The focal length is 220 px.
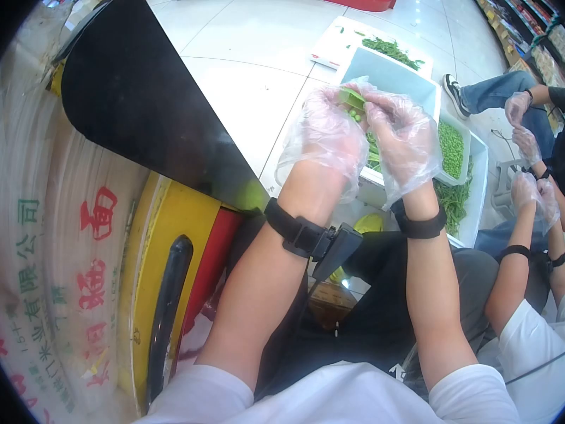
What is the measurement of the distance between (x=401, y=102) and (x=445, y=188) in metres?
0.713

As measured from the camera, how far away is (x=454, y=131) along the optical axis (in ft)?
2.160

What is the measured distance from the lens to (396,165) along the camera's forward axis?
0.202 m

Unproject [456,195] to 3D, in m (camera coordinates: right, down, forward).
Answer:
(0.701, -0.068, 0.663)

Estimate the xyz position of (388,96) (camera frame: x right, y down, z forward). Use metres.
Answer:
(0.115, -0.129, 0.193)

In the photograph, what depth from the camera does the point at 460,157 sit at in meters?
0.628

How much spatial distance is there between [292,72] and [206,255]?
92.0 cm

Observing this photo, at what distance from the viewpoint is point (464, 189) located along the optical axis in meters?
0.668

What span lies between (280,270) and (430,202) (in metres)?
0.182

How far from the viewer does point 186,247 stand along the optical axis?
163 millimetres

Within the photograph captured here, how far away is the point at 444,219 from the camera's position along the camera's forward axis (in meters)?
0.207

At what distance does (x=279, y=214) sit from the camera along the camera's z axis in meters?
0.219

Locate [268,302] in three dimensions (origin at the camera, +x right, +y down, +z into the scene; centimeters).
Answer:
(-1.6, 9.8, 22.1)

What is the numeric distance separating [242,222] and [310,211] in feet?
0.426

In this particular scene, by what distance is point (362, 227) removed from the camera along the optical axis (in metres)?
0.720

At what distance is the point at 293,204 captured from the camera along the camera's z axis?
211mm

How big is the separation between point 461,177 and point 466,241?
256 mm

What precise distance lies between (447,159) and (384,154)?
683 mm
